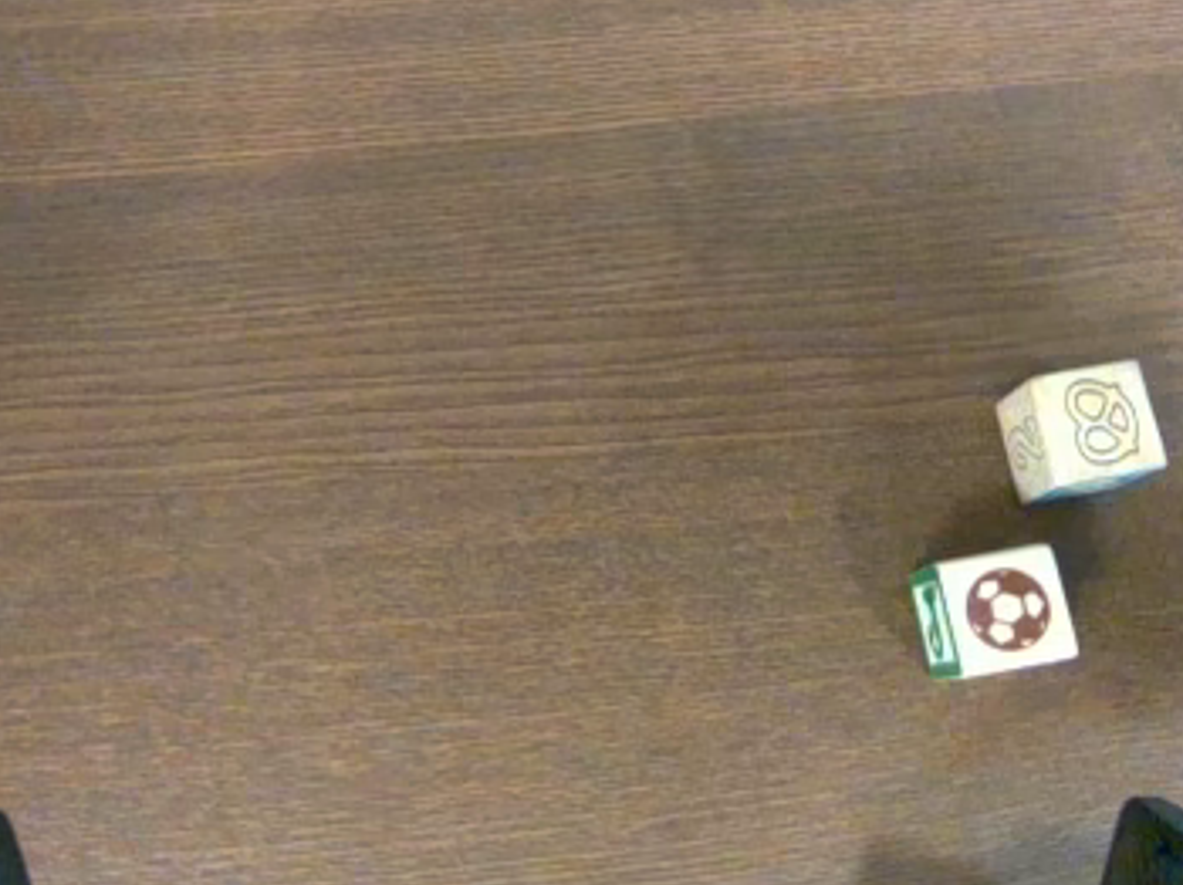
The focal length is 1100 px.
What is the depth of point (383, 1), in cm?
35.9
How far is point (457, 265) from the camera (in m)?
0.338
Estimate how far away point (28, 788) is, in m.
0.310
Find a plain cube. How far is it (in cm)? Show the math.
Location: (1079, 423)
Edges: (1066, 373), (1095, 491)
Apparent size = √((1095 - 1066)² + (491 - 373)²) = 122 px
Physical size ≈ 3.2 cm
Depth = focal length × physical size / apparent size = 1100 × 3.2 / 122 = 28.9 cm
